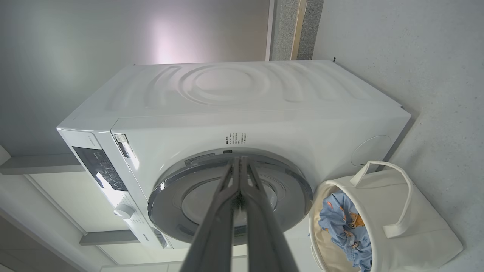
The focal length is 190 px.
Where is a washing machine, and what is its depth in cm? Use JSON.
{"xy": [175, 117], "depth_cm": 41.3}
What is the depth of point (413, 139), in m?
0.461
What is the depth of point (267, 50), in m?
1.185
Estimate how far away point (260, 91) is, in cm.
51.9
